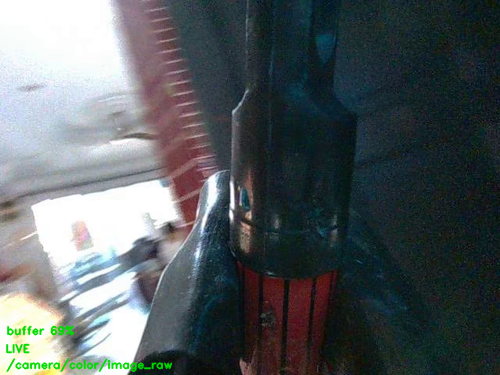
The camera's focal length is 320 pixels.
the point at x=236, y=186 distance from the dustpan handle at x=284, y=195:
1.1 centimeters.
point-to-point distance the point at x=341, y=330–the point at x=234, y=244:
2.5 centimeters.
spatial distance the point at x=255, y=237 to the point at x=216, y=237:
0.9 centimeters.
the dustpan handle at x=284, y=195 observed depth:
5.5 centimeters.
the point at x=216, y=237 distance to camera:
6.4 centimeters.
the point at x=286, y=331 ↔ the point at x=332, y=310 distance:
1.0 centimeters.
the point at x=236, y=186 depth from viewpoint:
6.1 centimeters.
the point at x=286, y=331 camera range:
6.2 centimeters.
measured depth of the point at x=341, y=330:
5.8 centimeters.
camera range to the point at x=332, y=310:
6.1 centimeters.
